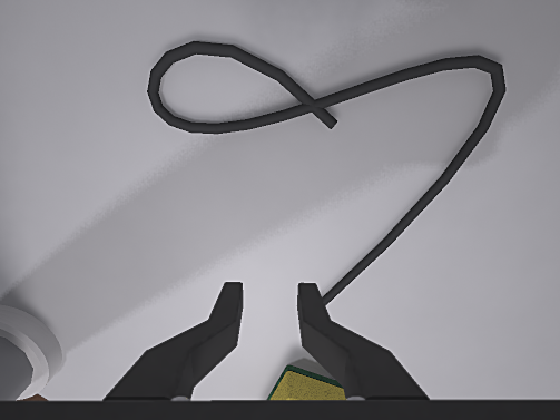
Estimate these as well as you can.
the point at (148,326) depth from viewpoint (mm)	256
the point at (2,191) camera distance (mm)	220
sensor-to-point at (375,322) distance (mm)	253
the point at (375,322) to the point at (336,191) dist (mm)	122
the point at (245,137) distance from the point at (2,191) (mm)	180
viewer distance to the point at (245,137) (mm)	209
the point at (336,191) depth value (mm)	219
